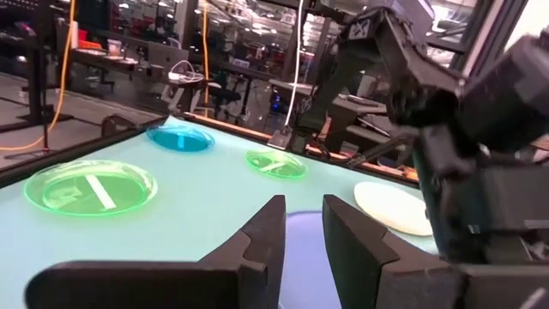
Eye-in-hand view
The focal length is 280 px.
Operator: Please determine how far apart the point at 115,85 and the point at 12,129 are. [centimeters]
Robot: about 121.4 centimeters
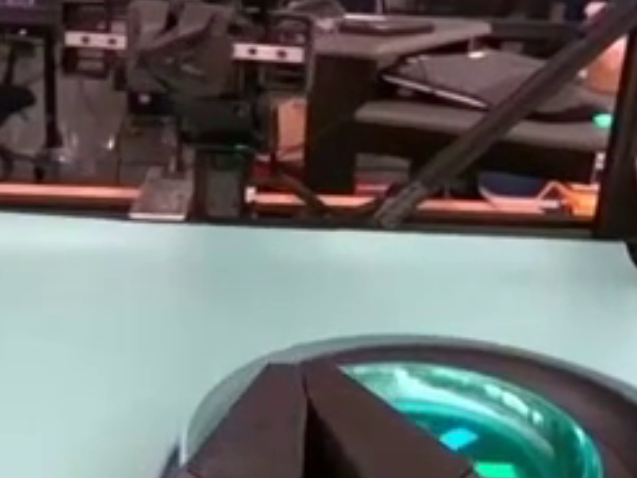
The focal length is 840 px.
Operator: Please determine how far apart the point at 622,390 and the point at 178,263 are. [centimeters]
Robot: about 35.8 centimeters
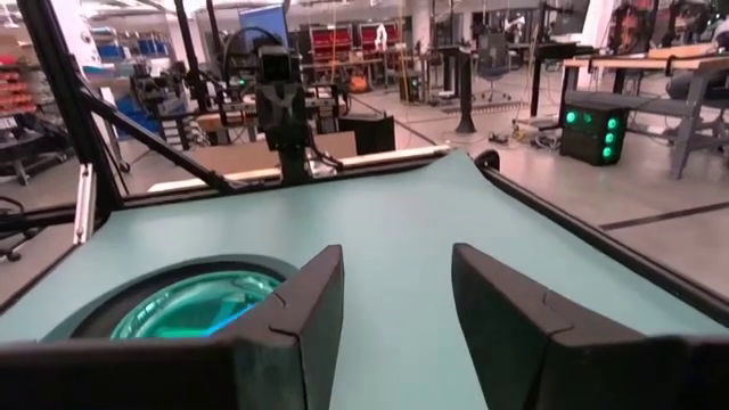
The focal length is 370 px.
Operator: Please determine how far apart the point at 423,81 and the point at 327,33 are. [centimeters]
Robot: about 131.0 centimeters
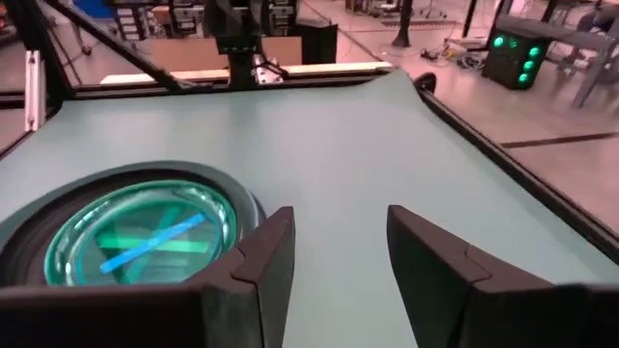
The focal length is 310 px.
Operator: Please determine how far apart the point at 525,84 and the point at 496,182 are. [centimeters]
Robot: about 346.6 centimeters
